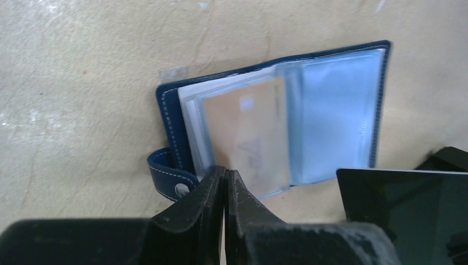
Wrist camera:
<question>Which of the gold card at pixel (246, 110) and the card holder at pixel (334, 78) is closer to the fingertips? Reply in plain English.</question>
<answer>Between the gold card and the card holder at pixel (334, 78), the end-of-arm tool is nearest to the gold card.</answer>
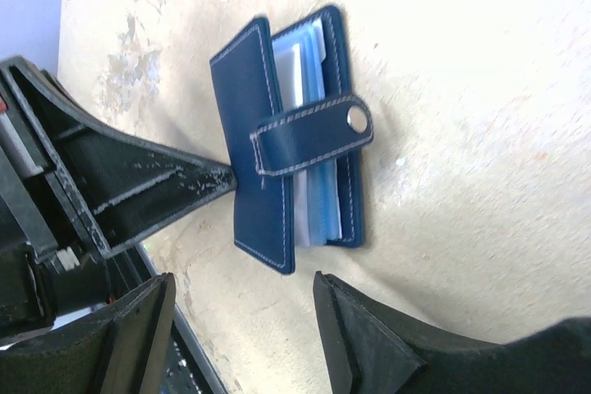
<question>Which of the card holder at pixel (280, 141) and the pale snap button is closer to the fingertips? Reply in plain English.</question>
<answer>Between the card holder and the pale snap button, the end-of-arm tool is nearest to the card holder.</answer>
